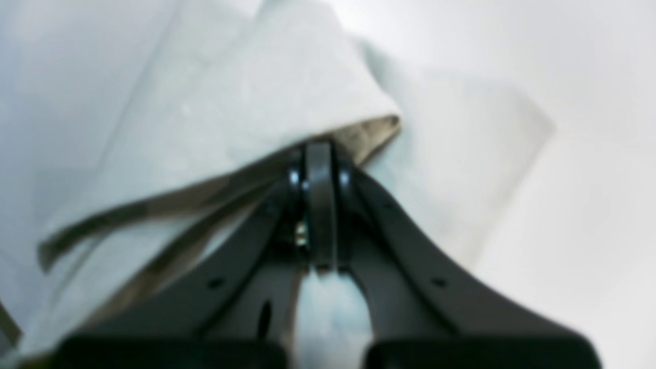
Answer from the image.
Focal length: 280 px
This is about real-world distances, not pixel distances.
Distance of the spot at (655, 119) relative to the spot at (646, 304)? 9.9 centimetres
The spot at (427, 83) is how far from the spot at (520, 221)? 8.6 centimetres
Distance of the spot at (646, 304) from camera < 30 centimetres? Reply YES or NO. YES
